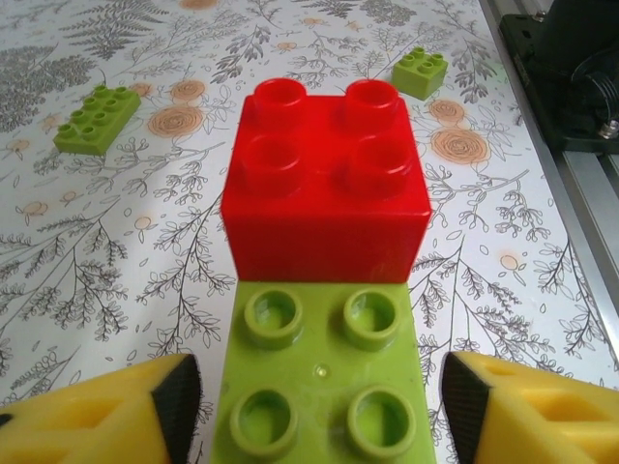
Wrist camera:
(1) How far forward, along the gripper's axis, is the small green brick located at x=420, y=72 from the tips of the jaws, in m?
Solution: ~0.238 m
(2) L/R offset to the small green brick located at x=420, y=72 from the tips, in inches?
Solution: 3.1 in right
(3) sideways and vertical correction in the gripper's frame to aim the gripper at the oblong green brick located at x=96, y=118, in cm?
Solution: 15.1 cm left, 3.0 cm up
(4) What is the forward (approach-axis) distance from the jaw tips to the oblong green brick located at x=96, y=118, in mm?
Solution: ~195 mm
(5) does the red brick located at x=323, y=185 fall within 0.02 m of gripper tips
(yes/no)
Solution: No
